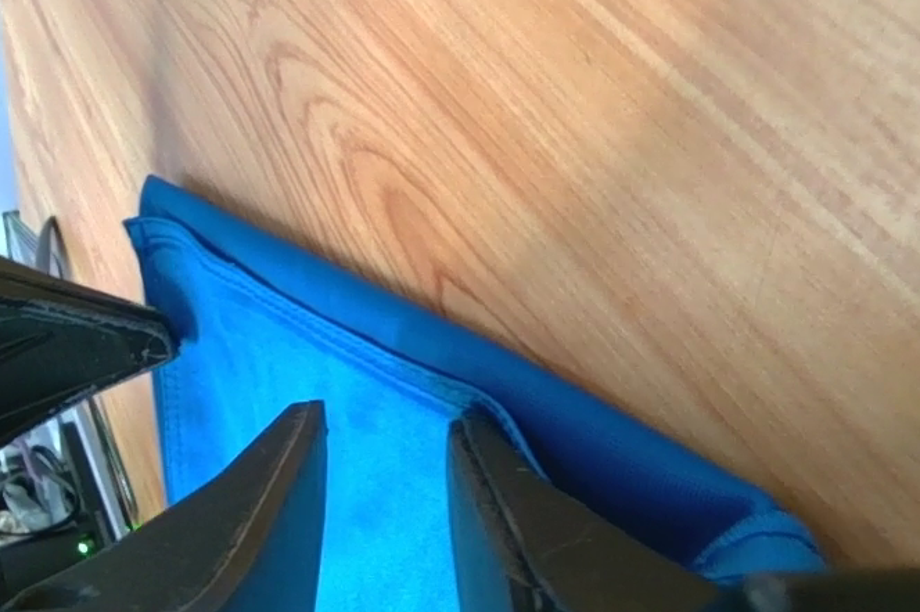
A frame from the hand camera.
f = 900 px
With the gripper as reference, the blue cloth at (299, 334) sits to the left.
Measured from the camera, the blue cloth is 0.202 m away.
